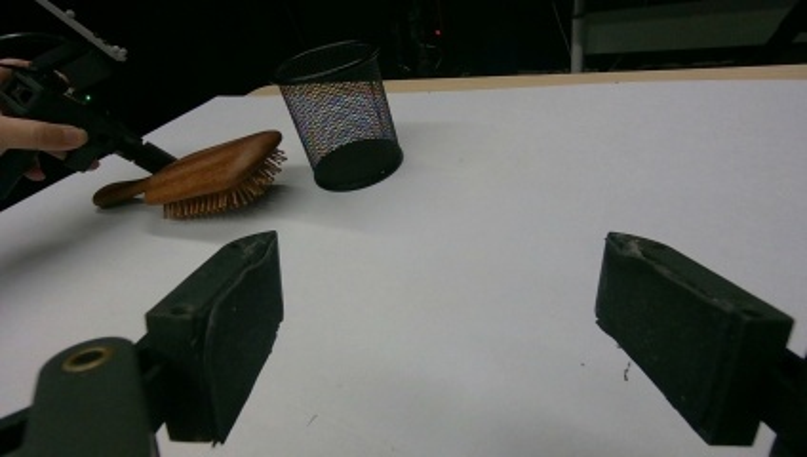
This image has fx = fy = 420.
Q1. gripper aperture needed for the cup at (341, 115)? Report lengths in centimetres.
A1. Just about 7.5 centimetres.

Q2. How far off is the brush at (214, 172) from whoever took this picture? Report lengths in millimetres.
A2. Close to 341 millimetres.

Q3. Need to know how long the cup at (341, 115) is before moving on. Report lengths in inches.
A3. Maybe 5.0 inches.

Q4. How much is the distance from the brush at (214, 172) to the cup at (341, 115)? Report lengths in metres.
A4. Just about 0.121 metres.

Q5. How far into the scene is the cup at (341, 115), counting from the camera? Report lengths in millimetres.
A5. About 308 millimetres from the camera.

